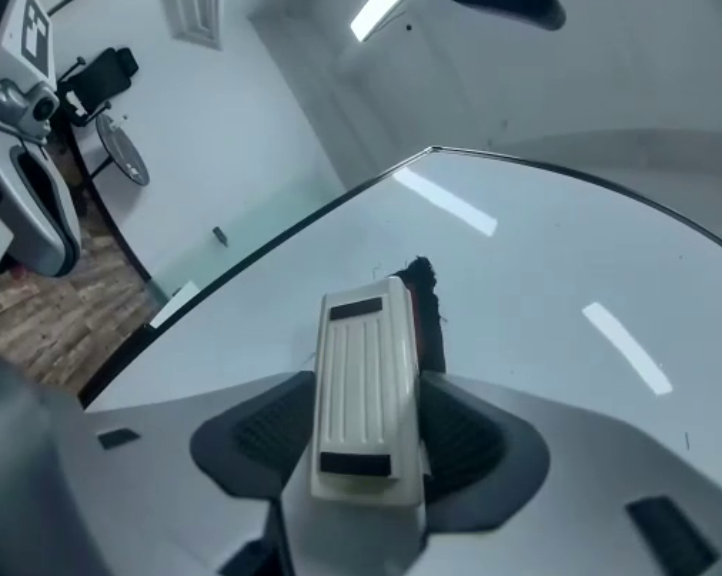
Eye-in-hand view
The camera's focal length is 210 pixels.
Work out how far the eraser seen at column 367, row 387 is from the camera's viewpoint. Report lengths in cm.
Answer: It's 9.4 centimeters away.
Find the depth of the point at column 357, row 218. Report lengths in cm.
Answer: 25.8 centimeters, roughly.
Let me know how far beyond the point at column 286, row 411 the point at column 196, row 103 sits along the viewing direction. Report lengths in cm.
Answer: By about 127.7 centimeters.
